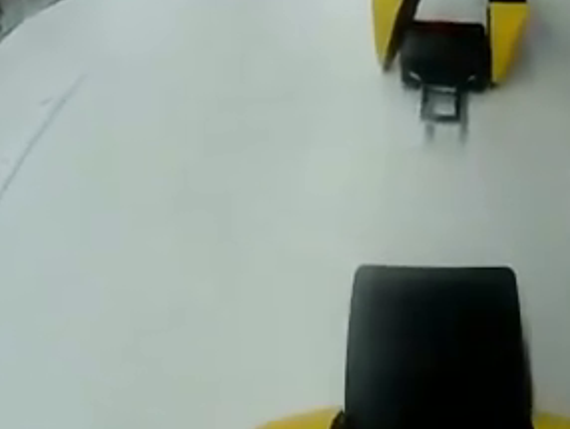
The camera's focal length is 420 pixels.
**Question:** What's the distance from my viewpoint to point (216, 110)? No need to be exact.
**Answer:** 26 cm

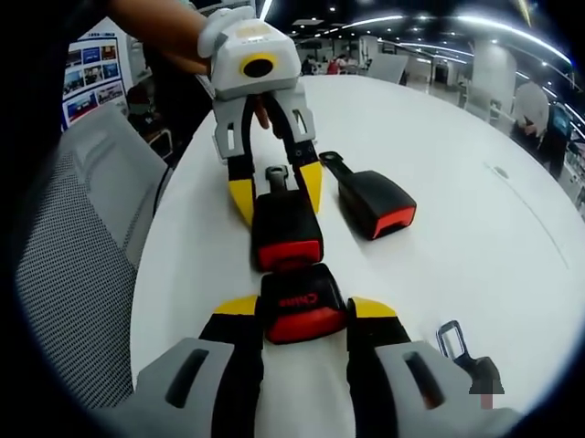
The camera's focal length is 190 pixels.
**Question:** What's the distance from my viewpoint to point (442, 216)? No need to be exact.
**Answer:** 16 cm

